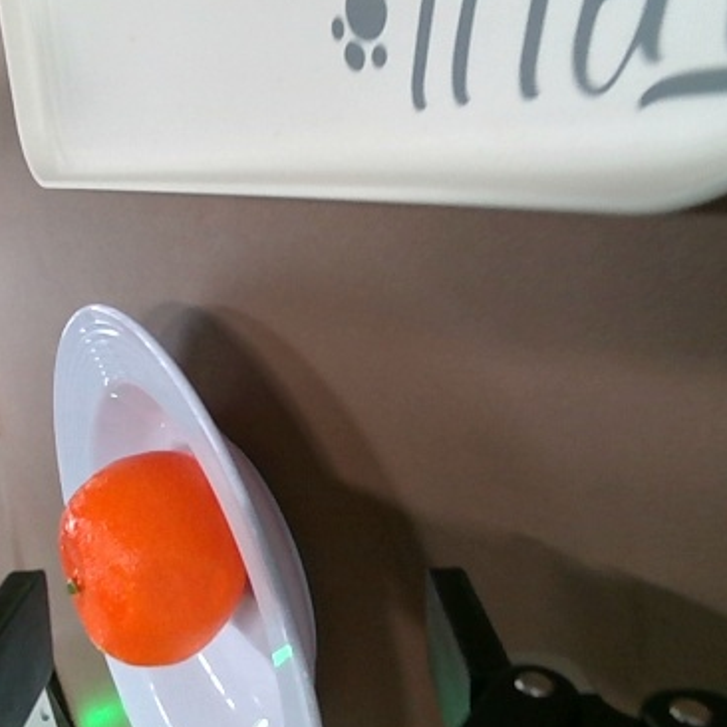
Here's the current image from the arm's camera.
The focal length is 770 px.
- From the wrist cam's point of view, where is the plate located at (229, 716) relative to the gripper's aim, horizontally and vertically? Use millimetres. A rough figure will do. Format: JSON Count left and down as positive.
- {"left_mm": 11, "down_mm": 114}
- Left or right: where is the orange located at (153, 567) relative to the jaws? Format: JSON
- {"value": "left"}
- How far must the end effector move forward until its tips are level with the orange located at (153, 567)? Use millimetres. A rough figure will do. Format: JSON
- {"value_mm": 86}
